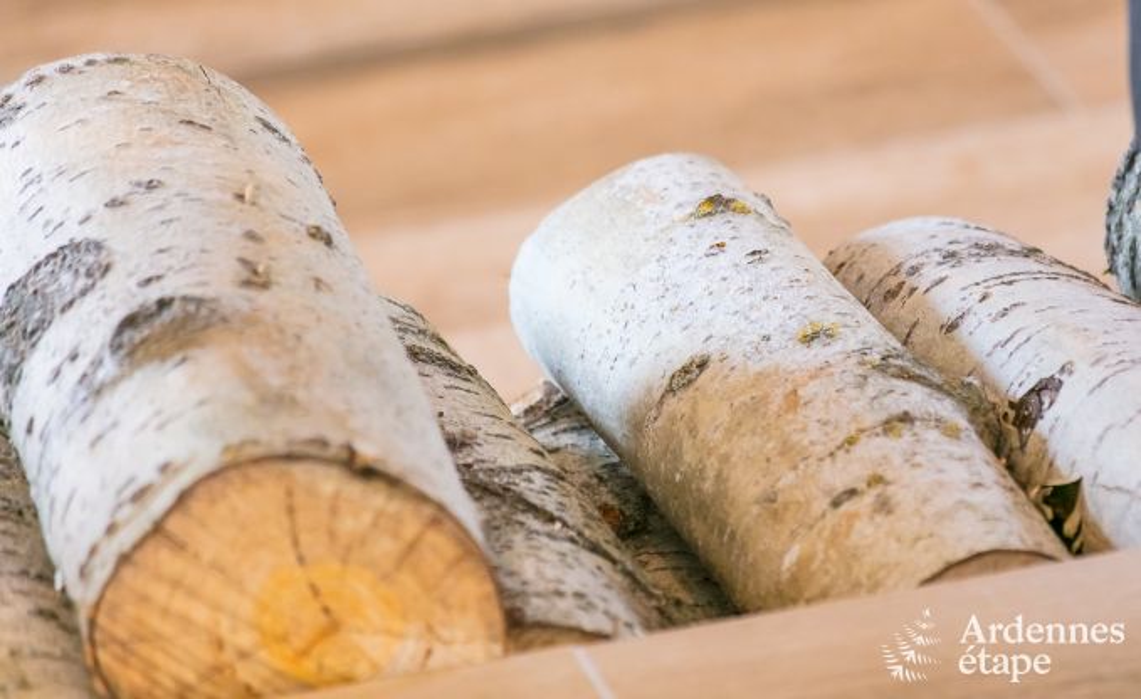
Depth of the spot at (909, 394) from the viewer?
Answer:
95.8 cm or so.
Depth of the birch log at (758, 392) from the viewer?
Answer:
96.6 cm or so.
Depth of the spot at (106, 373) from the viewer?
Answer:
84.1 cm or so.
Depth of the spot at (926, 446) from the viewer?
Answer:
93.1 cm or so.
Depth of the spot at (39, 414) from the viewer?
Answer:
87.0 cm or so.
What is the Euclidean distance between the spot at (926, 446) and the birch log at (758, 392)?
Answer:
roughly 6.8 cm
